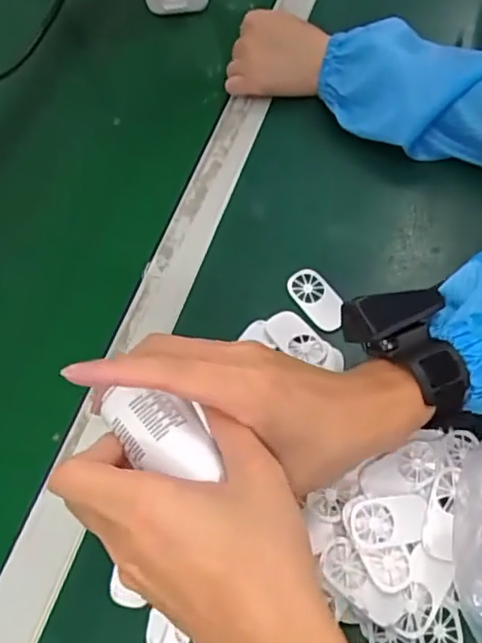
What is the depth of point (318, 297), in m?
0.46
